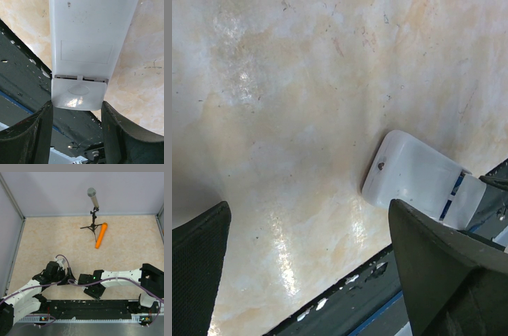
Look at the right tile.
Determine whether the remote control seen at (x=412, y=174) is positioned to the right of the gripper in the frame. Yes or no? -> Yes.
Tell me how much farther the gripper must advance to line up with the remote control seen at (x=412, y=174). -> I'd say 5.6 centimeters.
